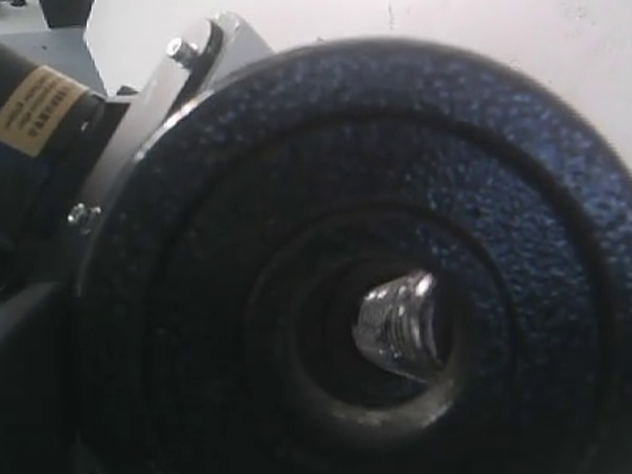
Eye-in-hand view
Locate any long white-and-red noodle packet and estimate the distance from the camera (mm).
No long white-and-red noodle packet in view, so I can't say.

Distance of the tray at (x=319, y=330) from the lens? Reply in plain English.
I can't spot any tray.

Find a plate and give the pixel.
(x=546, y=229)

